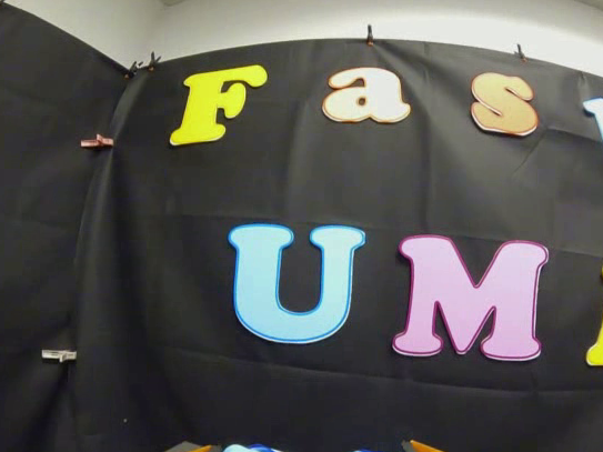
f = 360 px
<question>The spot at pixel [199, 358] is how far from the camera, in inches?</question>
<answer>Around 33.3 in</answer>
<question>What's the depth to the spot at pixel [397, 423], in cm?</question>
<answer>Around 71.3 cm</answer>
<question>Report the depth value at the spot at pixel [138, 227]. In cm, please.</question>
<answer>Around 99.0 cm</answer>
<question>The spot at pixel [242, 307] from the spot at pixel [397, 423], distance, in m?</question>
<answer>Around 0.501 m</answer>
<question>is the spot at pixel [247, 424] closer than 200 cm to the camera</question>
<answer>Yes</answer>
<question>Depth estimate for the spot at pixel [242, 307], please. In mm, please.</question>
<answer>Around 861 mm</answer>
